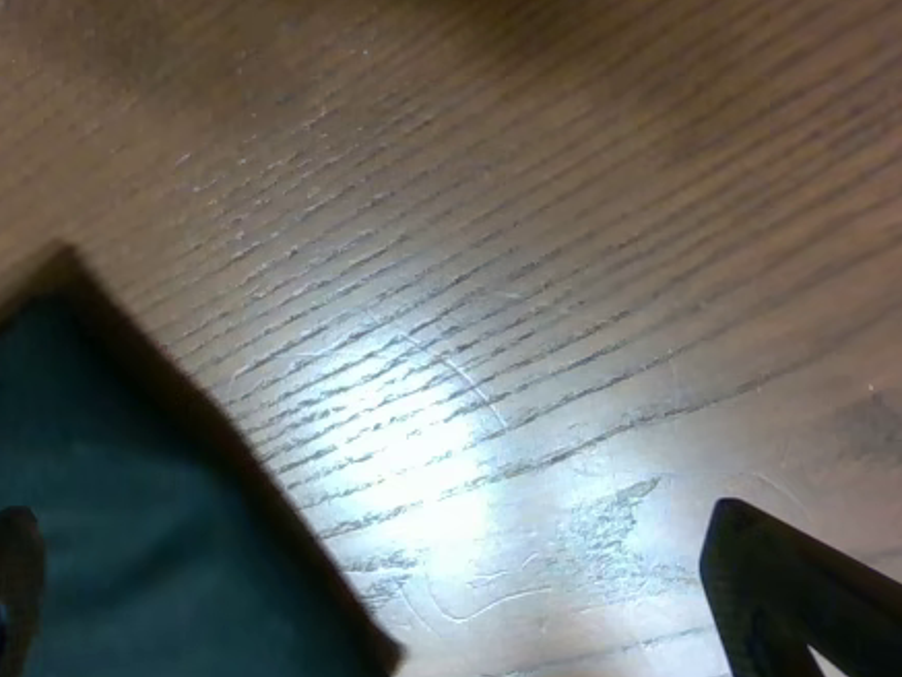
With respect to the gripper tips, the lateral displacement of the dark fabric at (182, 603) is 0.06 m to the left.
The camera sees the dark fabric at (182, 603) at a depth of 0.21 m.
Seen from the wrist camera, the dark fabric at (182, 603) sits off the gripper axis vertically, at 0.10 m down.
